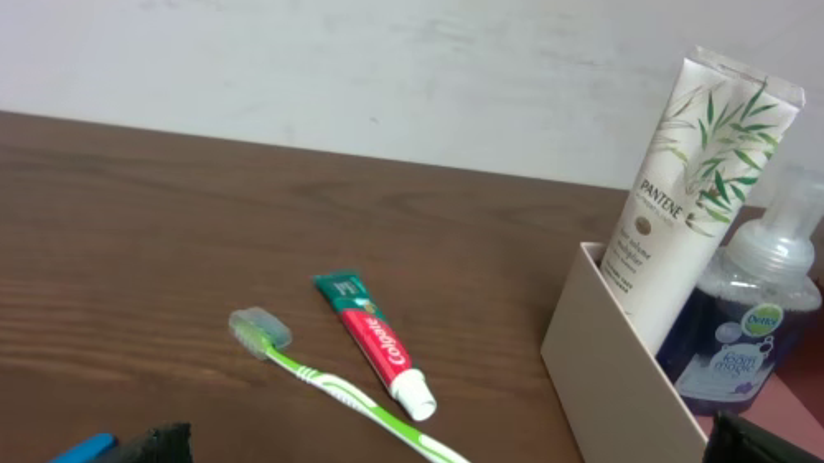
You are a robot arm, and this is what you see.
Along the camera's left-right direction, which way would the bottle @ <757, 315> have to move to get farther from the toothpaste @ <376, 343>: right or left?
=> right
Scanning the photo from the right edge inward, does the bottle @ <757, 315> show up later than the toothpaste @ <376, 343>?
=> no
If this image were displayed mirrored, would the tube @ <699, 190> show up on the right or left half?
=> left
